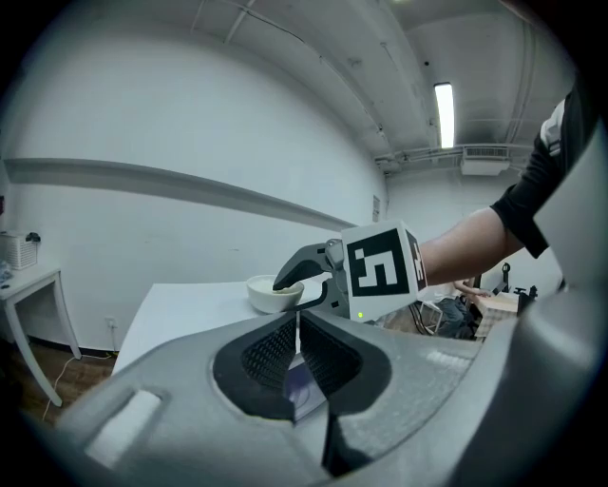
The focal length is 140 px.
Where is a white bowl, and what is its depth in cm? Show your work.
Location: (267, 300)
Edge pixels: (248, 294), (301, 294)
Apparent size = 301 - 248 = 53 px
Physical size: about 8.2 cm
Depth = focal length * physical size / apparent size = 140 * 8.2 / 53 = 21.7 cm
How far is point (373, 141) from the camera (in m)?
2.16
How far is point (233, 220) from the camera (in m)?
1.12
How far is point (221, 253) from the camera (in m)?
1.08
